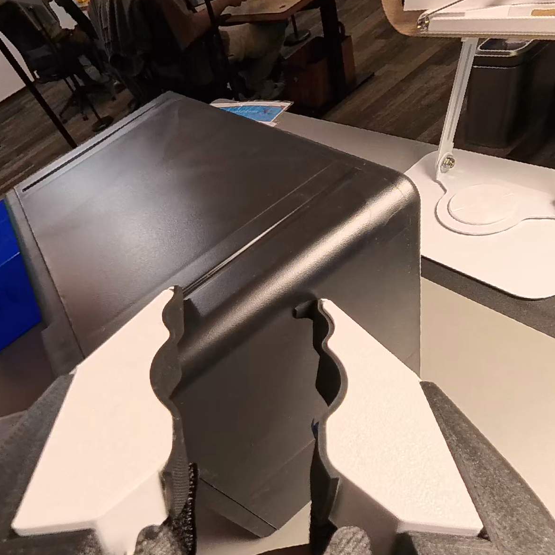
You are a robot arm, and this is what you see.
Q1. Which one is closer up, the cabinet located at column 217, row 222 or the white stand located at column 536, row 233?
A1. The cabinet.

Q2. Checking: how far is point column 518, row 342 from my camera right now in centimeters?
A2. 32.4 cm.

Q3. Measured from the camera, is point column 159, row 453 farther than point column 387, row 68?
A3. Nope.

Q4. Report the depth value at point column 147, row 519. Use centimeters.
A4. 6.1 cm.

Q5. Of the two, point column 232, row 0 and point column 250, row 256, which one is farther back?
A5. Point column 232, row 0.

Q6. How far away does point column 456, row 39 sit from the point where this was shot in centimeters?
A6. 279.2 cm.

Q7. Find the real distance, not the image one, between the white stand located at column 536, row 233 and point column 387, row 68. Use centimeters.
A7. 281.5 cm.

